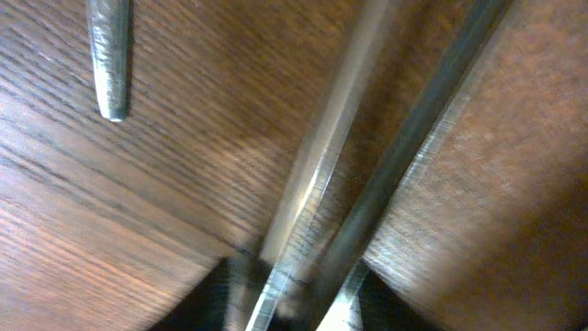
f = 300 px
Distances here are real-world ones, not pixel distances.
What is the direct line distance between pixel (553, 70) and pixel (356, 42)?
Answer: 0.056 metres
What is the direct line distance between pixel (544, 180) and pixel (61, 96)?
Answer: 0.143 metres
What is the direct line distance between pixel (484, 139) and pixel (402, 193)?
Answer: 0.028 metres
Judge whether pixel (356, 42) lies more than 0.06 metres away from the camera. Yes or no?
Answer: yes
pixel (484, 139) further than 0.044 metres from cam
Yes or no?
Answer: yes
